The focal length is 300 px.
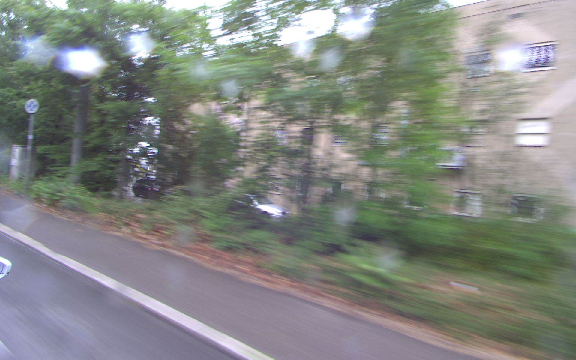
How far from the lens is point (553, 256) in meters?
4.11

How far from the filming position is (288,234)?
6.48 meters

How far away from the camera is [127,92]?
8.83 metres

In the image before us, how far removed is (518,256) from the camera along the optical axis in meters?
4.00

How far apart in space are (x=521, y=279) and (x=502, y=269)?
0.30m

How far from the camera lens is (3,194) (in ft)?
31.0

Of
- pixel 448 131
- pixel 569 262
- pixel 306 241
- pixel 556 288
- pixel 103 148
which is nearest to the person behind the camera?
pixel 556 288

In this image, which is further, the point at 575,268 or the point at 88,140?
the point at 88,140

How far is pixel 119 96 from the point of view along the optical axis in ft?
30.2

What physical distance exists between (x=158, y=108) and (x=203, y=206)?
3.34 metres

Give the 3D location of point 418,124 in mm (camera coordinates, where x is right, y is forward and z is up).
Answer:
(2254, 5185, 1075)

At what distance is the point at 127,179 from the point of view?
9112 mm

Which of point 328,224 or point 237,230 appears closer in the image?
point 328,224

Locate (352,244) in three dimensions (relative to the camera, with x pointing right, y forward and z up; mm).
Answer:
(1056, 4937, -907)

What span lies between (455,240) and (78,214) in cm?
838

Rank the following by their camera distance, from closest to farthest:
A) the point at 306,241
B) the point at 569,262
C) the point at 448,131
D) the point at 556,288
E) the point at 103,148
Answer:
the point at 556,288 < the point at 569,262 < the point at 448,131 < the point at 306,241 < the point at 103,148

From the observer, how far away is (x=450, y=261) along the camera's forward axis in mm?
4885

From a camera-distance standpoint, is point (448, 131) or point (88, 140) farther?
point (88, 140)

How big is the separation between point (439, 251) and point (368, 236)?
125 centimetres

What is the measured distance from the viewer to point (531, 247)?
4153mm

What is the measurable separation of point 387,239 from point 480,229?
165 centimetres

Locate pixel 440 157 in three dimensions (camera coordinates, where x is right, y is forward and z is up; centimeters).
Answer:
(244, 479, 48)

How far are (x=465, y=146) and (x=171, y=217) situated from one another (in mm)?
6512
